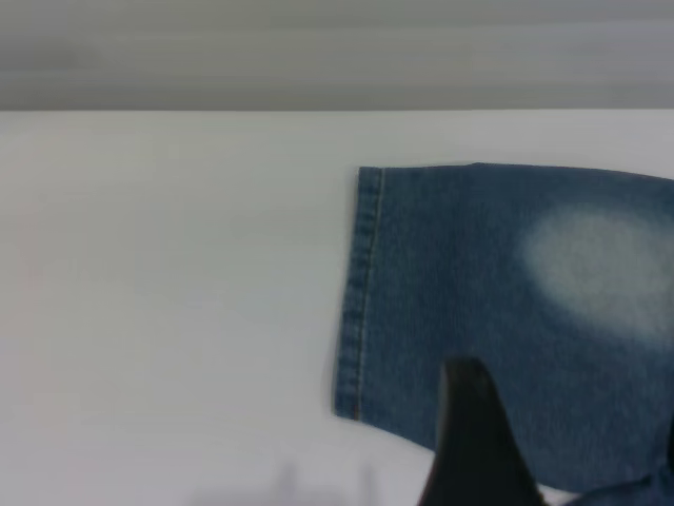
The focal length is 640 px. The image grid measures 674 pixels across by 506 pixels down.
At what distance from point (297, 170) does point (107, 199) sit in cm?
13.9

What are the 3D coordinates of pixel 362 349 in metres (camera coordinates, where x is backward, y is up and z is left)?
(-0.431, -0.060, -0.013)

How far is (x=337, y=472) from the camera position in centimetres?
39.9

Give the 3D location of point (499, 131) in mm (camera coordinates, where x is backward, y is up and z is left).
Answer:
(-520, 104, -125)

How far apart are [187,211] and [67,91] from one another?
185mm

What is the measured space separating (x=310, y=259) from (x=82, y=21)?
0.812 ft

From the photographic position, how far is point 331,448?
40.5cm

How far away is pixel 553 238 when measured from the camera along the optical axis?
46.8 centimetres

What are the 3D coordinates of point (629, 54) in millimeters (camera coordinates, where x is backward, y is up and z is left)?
(-551, 174, -241)

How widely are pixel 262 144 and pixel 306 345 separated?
6.51 inches

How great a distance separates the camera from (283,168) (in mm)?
492

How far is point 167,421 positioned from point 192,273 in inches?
4.00

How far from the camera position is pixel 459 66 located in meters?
0.549

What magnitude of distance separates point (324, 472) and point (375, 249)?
15.8 cm

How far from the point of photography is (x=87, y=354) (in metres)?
0.421

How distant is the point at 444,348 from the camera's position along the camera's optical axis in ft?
1.411

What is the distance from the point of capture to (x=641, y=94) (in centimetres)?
59.1

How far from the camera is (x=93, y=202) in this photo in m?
0.468
